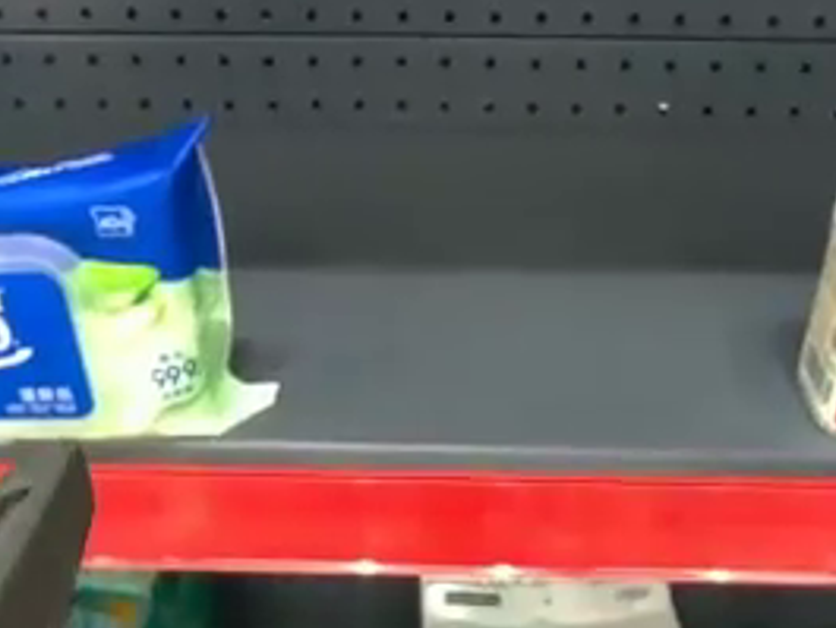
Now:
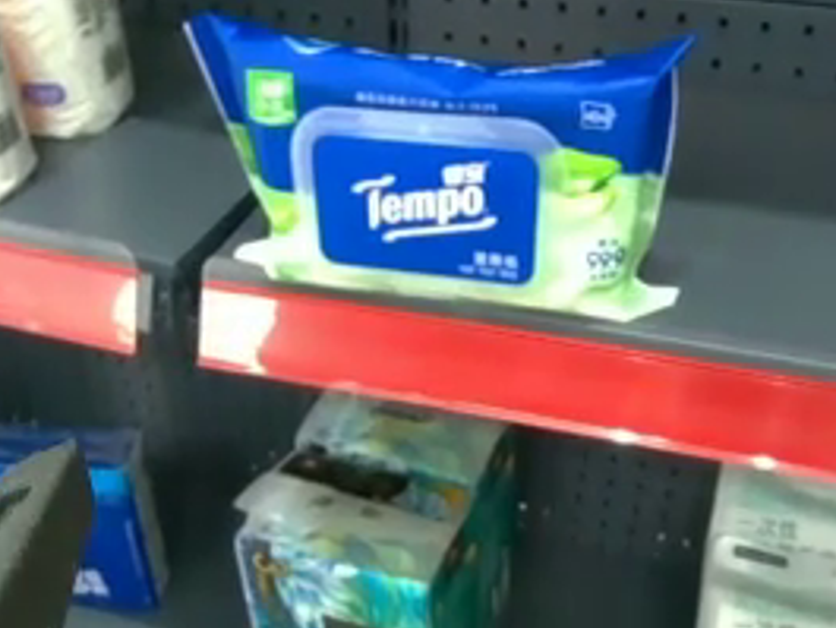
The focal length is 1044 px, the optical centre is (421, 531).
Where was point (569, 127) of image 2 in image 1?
[85, 238]
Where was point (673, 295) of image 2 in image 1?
[272, 392]
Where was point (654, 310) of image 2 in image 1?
[252, 414]
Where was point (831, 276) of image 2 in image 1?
[446, 339]
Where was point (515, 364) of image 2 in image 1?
[102, 505]
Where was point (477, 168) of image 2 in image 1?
out of view
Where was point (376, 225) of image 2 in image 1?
out of view
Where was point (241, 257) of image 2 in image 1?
out of view
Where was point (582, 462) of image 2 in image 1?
hidden
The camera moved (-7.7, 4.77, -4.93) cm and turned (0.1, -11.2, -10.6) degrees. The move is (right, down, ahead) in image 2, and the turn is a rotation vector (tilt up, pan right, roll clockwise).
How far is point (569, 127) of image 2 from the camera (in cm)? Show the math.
Match in image 1: (85, 238)
Lens distortion: small
Without the rotation = (85, 238) rotated by (-0.1, 11.2, 10.6) degrees = (355, 214)
Shift in x = 355 - 569 = -214 px
Pixels from centre = 355 - 421 = -66 px
Depth = (focal length · move right - pixels from centre · move ahead) / shift = (1044 · (-7.7) - (-66) · (-4.93)) / (-214) = (-8038.8 - 325.38) / (-214) = -8364.18 / (-214) = 39.1 cm
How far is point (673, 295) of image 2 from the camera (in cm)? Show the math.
Match in image 1: (272, 392)
Lens distortion: small
Without the rotation = (272, 392) rotated by (-0.1, 11.2, 10.6) degrees = (504, 389)
Shift in x = 504 - 673 = -169 px
Pixels from centre = 504 - 421 = 83 px
Depth = (focal length · move right - pixels from centre · move ahead) / shift = (1044 · (-7.7) - 83 · (-4.93)) / (-169) = (-8038.8 - (-409.19)) / (-169) = -7629.61 / (-169) = 45.1 cm
